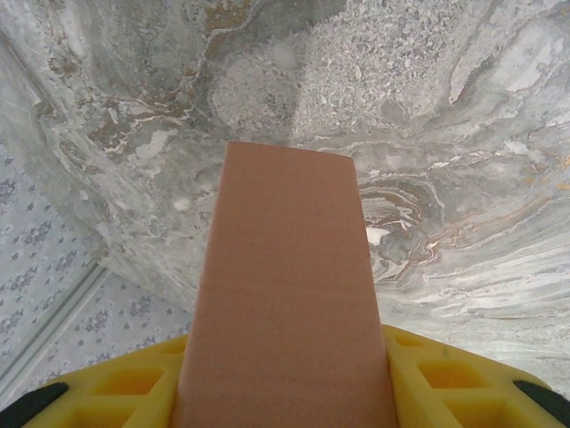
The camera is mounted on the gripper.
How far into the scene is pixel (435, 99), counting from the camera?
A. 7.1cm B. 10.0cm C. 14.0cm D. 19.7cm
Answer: C. 14.0cm
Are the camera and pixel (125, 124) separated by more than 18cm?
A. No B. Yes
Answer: B. Yes
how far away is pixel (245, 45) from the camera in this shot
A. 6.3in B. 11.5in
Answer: A. 6.3in
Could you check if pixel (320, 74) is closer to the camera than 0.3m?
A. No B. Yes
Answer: B. Yes
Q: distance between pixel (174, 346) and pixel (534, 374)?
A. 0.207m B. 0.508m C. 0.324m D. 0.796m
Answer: C. 0.324m
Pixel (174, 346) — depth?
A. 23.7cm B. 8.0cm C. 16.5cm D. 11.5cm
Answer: B. 8.0cm
